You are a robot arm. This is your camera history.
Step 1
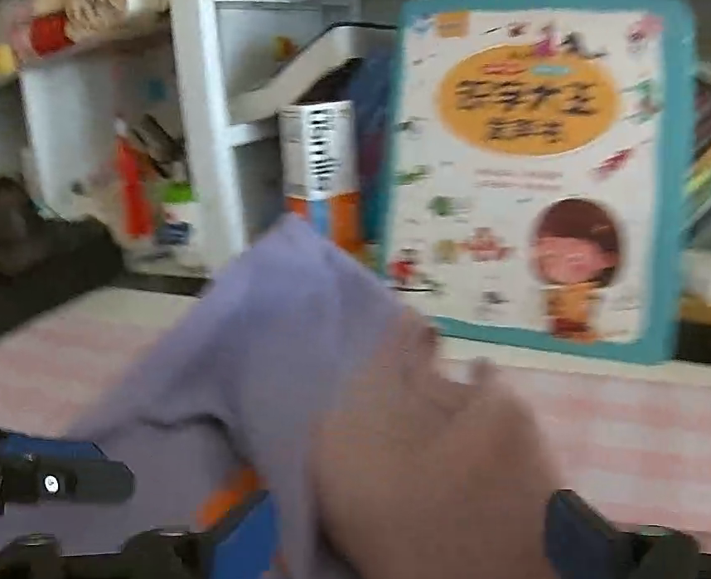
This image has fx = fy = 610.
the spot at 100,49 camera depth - 0.773 m
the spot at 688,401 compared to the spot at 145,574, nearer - the spot at 145,574
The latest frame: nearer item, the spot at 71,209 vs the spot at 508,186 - the spot at 508,186
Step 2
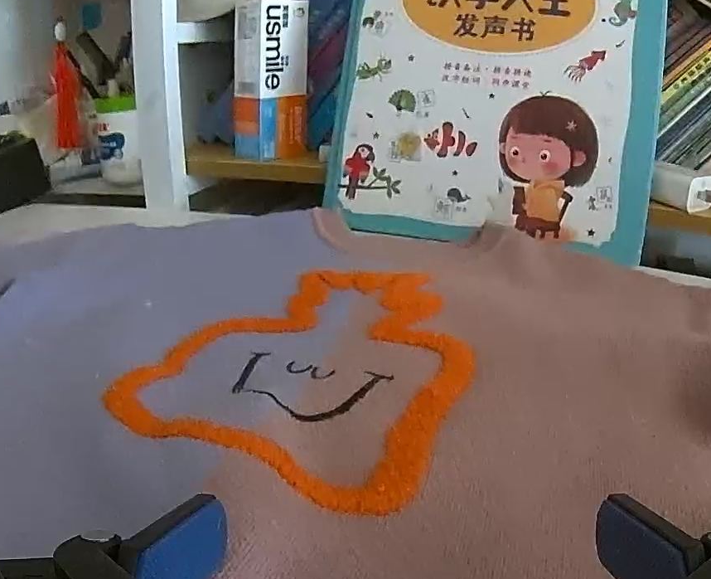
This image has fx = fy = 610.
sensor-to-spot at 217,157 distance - 0.562 m
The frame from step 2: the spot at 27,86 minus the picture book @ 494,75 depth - 0.377 m
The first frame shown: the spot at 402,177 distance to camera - 0.510 m
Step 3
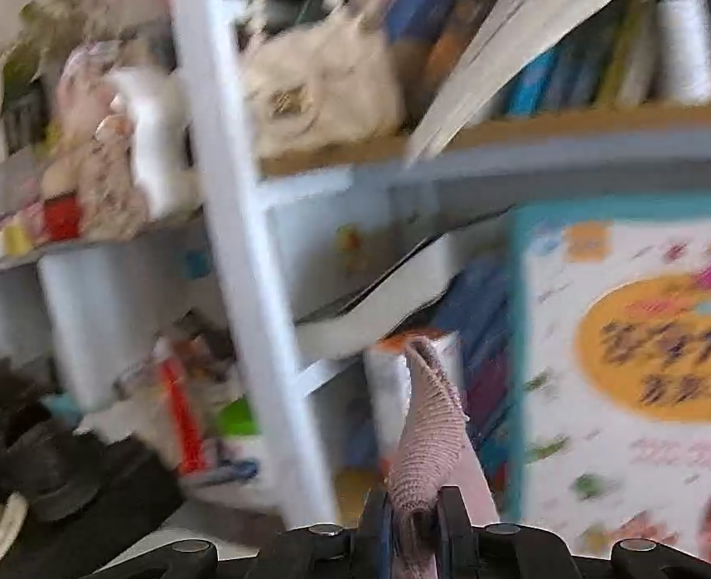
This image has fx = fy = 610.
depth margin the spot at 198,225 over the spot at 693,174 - 0.498 m
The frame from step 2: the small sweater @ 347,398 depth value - 0.252 m
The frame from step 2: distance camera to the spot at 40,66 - 0.828 m
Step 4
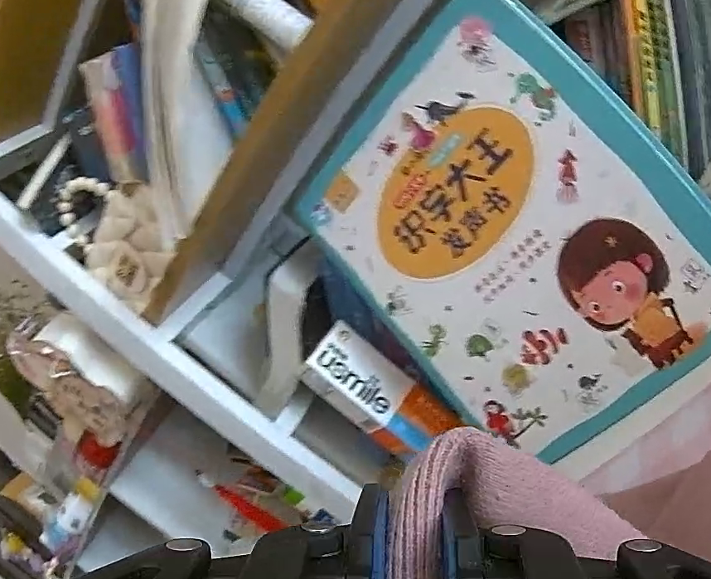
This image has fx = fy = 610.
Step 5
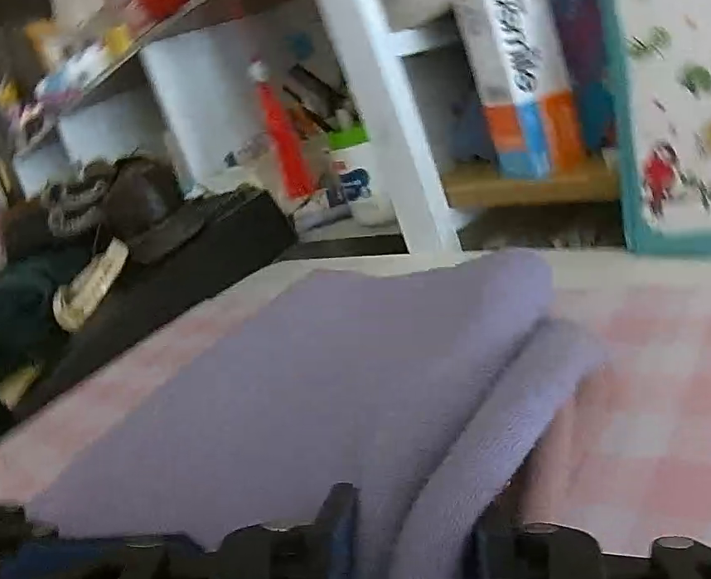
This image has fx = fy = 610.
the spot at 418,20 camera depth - 0.442 m
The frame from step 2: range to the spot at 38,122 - 0.694 m
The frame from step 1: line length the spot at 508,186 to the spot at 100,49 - 0.624 m
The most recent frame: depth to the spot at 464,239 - 0.500 m
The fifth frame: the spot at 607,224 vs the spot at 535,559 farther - the spot at 607,224
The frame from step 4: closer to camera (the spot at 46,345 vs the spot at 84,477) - the spot at 46,345
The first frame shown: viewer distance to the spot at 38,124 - 0.817 m
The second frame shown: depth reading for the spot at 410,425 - 0.231 m
